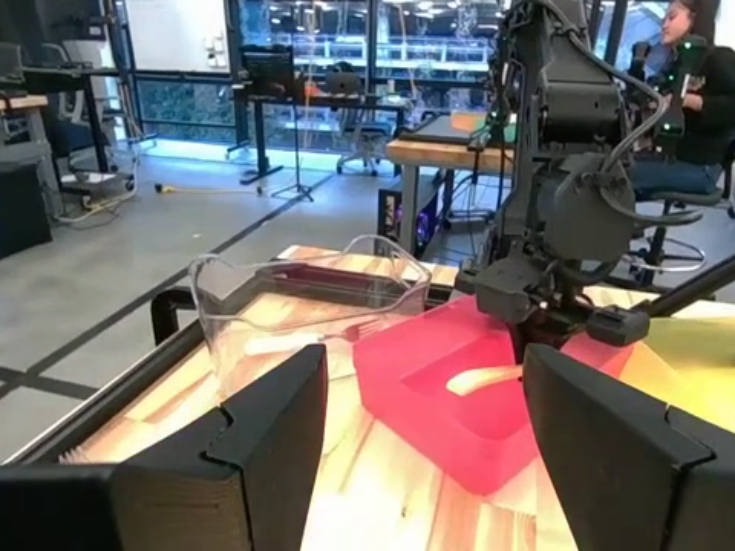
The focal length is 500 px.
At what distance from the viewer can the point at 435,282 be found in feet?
2.461

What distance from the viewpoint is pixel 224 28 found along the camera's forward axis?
437.5 cm

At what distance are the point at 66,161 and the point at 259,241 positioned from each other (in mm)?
1894

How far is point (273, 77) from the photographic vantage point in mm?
3740

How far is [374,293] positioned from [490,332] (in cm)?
17.6

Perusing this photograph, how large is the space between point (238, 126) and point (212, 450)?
4913 mm

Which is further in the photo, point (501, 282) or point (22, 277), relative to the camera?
point (22, 277)

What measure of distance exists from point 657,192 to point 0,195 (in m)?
3.326

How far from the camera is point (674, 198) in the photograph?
2178 millimetres

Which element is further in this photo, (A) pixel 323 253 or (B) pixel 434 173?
(B) pixel 434 173

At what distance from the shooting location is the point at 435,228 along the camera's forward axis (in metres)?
2.729

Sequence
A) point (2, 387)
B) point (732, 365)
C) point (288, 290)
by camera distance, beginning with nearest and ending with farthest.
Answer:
1. point (732, 365)
2. point (288, 290)
3. point (2, 387)

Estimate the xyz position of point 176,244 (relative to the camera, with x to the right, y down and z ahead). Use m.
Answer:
(-1.163, -0.191, 3.056)

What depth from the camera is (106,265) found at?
9.056ft

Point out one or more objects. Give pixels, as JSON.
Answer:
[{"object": "seated person", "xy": [694, 84]}]

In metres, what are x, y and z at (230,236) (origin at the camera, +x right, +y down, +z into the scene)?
(-0.868, -0.247, 3.174)

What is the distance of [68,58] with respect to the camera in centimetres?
341.5

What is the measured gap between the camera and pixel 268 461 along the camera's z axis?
6.8cm
